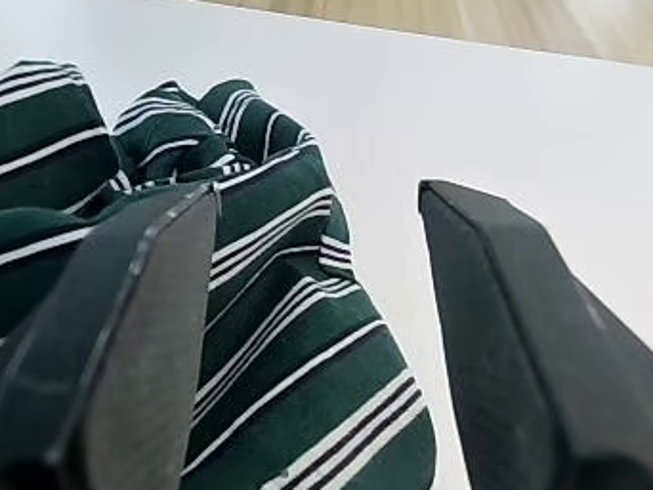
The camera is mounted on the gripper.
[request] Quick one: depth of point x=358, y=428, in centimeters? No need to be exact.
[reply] 14
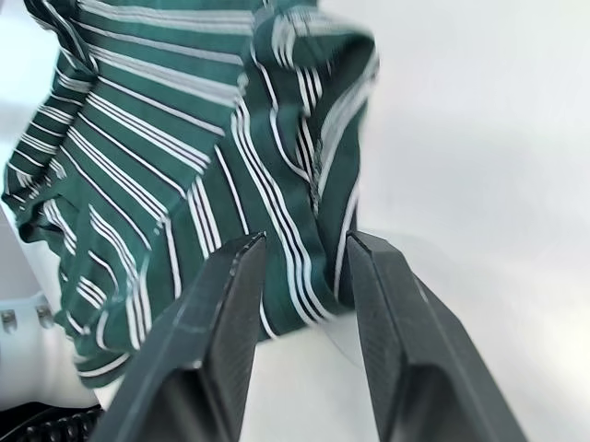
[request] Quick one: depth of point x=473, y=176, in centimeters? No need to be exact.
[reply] 10
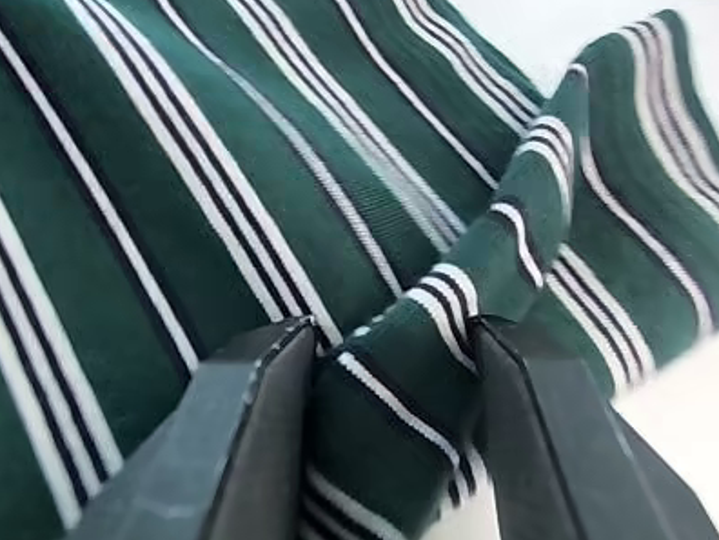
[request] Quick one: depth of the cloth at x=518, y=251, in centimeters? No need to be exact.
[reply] 10
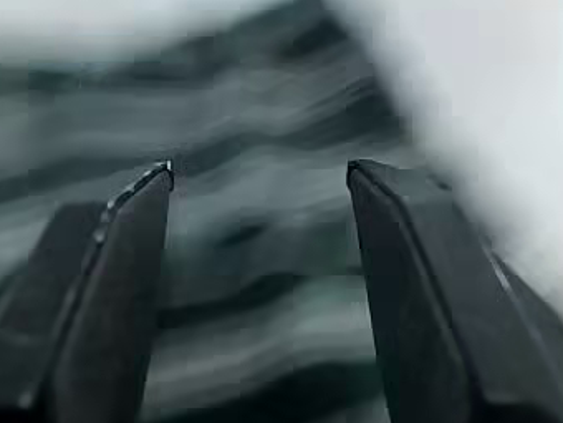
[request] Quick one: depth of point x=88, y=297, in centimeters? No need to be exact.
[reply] 6
